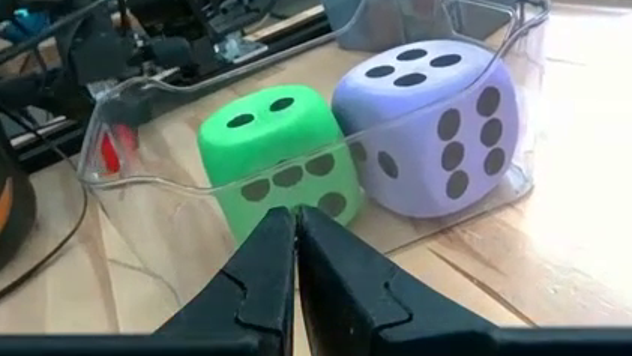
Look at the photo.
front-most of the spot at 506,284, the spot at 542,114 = The spot at 506,284.
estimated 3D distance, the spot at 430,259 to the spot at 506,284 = 4 cm.
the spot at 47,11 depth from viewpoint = 39 cm.
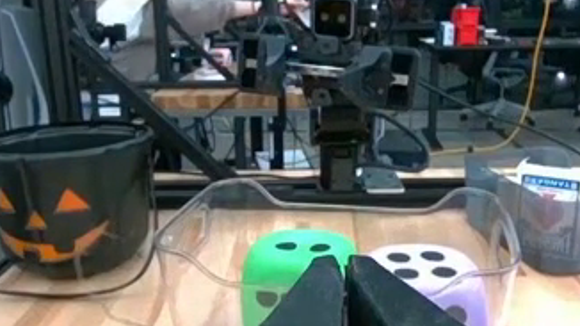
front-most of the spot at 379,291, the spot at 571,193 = The spot at 379,291.
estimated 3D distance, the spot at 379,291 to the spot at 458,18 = 376 cm.
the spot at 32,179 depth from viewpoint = 54 cm.
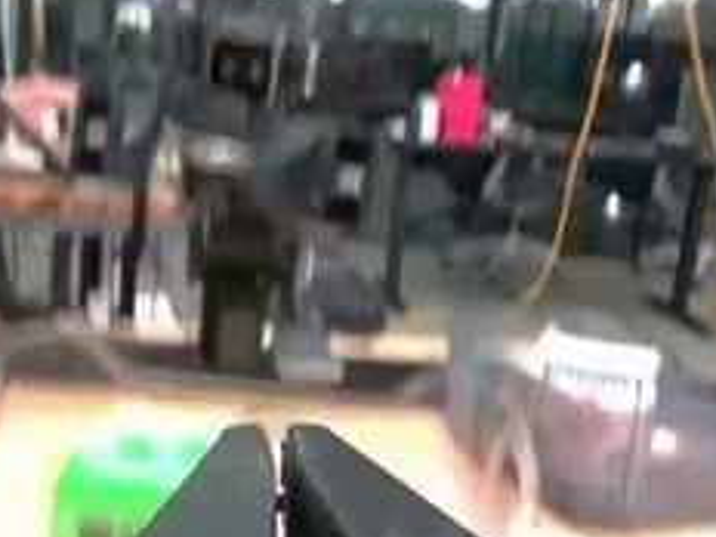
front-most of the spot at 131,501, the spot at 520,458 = The spot at 131,501.
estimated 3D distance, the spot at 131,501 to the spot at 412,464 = 29 cm.
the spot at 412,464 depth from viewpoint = 67 cm.
